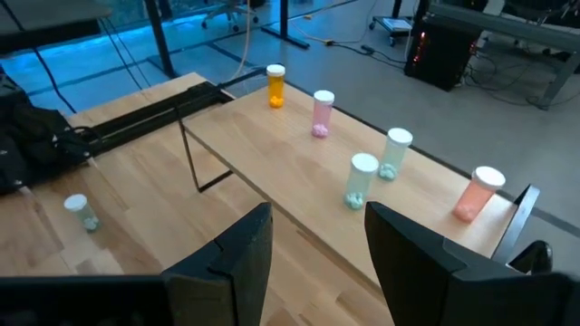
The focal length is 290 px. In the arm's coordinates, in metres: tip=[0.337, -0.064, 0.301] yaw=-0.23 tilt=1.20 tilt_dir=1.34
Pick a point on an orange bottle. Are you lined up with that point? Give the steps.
Orange bottle: at (276, 86)
Spot straight below the gripper: below the image
Error right in the image: about -0.042 m
Error up in the image: about 0.340 m
Image right, in the arm's axes = (cos(yaw), sin(yaw)) = (cos(-0.23), sin(-0.23)) = (0.974, -0.228)
Image up, in the arm's axes = (-sin(yaw), cos(yaw)) = (0.228, 0.974)
Move = error right * image right + error up * image up = -0.042 * (0.974, -0.228) + 0.340 * (0.228, 0.974) = (0.037, 0.341) m
Goal = tip + move = (0.337, -0.064) + (0.037, 0.341) = (0.374, 0.277) m
Distance to move = sqrt(0.037^2 + 0.341^2) = 0.343 m
Lined up (within 0.02 m)? 0.343 >= 0.02, so no
